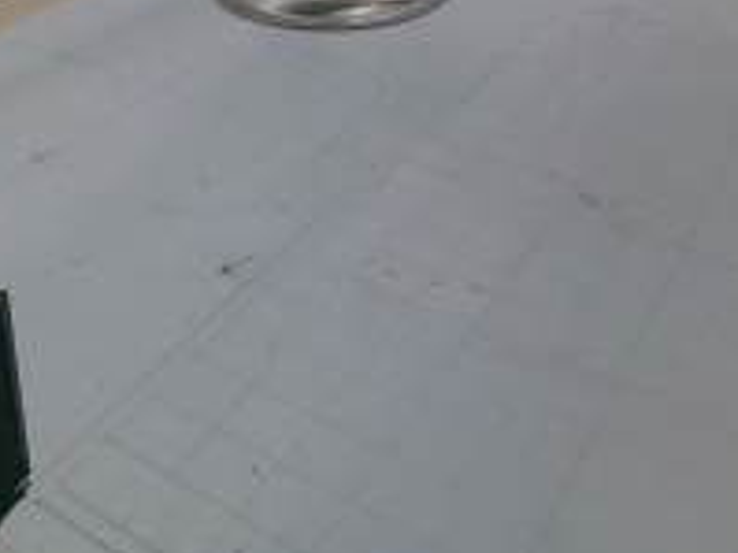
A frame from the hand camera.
Of the point at (387, 135) and the point at (61, 350), the camera is farther from the point at (387, 135).
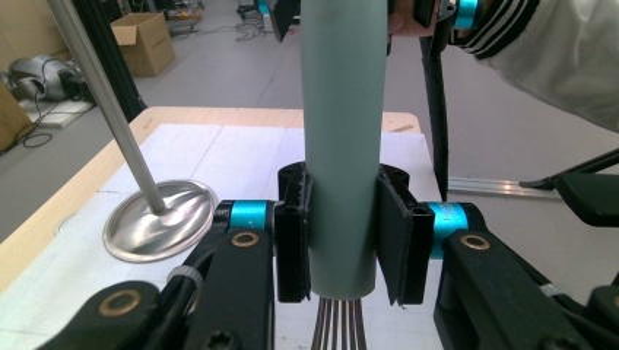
Of the point at (510, 191) and the point at (184, 184), the camera is farther from the point at (510, 191).
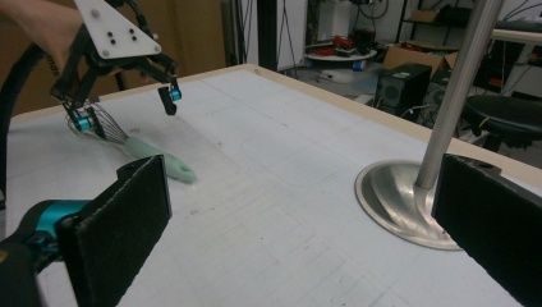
Of the point at (515, 274) and the point at (185, 266), the camera is farther from the point at (185, 266).
